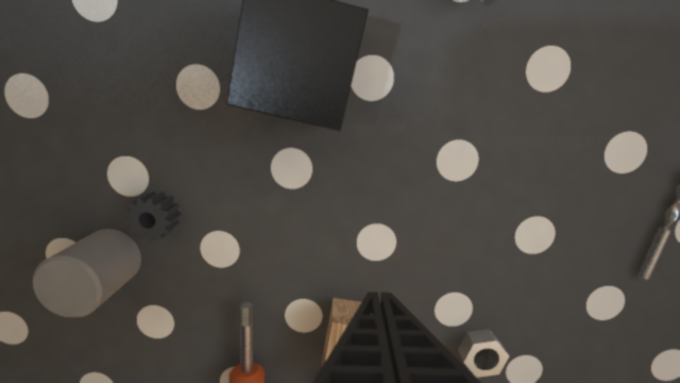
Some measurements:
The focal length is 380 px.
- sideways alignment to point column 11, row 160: Left: 0.165 metres
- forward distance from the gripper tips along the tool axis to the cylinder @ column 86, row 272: 0.023 metres
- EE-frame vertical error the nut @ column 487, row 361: Down: 0.066 metres
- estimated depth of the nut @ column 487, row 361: 0.193 metres
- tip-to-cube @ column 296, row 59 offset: Left: 0.027 metres / up: 0.076 metres / forward: 0.017 metres
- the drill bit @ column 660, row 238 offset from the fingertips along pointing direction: 0.059 metres
